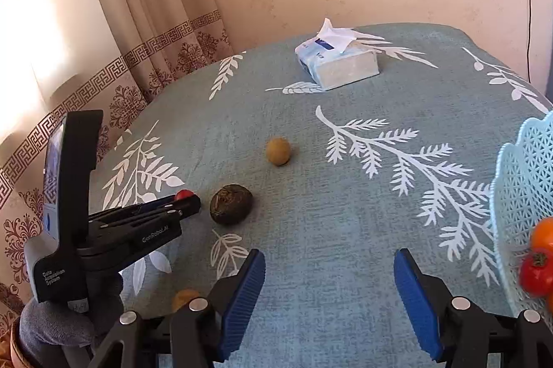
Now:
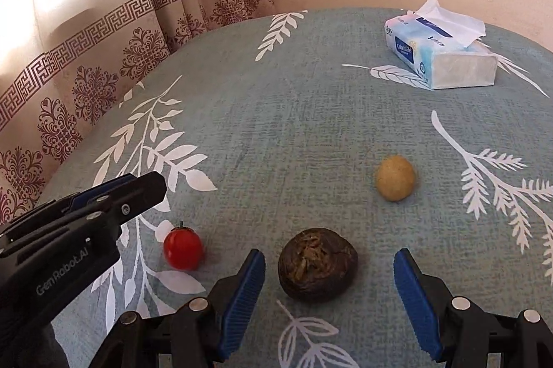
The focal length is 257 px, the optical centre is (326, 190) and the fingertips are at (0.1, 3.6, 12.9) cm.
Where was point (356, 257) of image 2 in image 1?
[249, 196]
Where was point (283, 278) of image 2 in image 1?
[210, 211]
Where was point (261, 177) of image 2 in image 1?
[208, 171]
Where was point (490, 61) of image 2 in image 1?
[367, 56]
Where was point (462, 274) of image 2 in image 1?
[318, 197]
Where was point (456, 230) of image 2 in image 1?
[318, 173]
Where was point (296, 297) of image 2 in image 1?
[217, 220]
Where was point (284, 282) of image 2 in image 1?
[210, 213]
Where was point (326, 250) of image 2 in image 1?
[230, 191]
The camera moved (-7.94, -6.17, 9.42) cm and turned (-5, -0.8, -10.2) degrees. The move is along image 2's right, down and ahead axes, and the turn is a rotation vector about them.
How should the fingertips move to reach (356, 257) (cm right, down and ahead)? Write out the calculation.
Same point in image 1: (249, 196)
Lens distortion: small
With the camera's turn undone = (249, 196) rotated by (5, 0.8, 10.2) degrees = (255, 160)
Shift in x = 255 − 356 = -101 px
Pixels from centre = 255 − 326 = -71 px
Depth = (focal length × move right − pixels from centre × move ahead) / shift = (257 × (-7.94) − (-71) × 9.42) / (-101) = (-2040.58 − (-668.82)) / (-101) = -1371.76 / (-101) = 13.6 cm
Right of the camera ≈ 1.6 cm
Down from the camera ≈ 3.7 cm
From the fingertips = (right, down, depth) − fingertips = (1.6, 3.7, 13.6) − (0.1, 3.6, 12.9) = (1.5, 0.1, 0.7) cm
Between the fingers? maybe
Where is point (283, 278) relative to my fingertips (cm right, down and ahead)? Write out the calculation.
Same point in image 1: (210, 211)
Lens distortion: small
With the camera's turn undone = (210, 211) rotated by (5, 0.8, 10.2) degrees = (214, 168)
Shift in y = 168 − 278 = -110 px
Pixels from centre = 168 − 190 = -22 px
Depth = (focal length × move down − pixels from centre × move ahead) / shift = (257 × (-6.17) − (-22) × 9.42) / (-110) = (-1585.69 − (-207.24)) / (-110) = -1378.45 / (-110) = 12.5 cm
Right of the camera ≈ -2.2 cm
Down from the camera ≈ 4.5 cm
From the fingertips = (right, down, depth) − fingertips = (-2.2, 4.5, 12.5) − (0.1, 3.6, 12.9) = (-2.3, 0.9, -0.4) cm
Between the fingers? maybe
